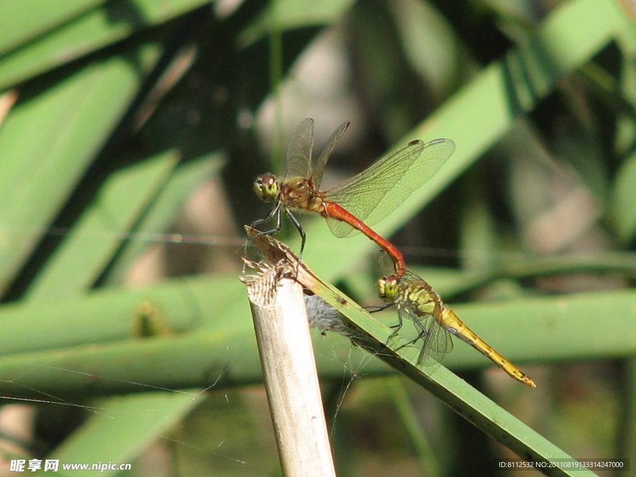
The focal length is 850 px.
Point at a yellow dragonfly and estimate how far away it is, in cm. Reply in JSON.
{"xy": [433, 319], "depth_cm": 14.6}
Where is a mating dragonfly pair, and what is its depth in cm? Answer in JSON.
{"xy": [367, 212], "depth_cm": 16.8}
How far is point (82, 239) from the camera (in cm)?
16.5
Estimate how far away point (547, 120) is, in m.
0.20
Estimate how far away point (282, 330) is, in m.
0.11
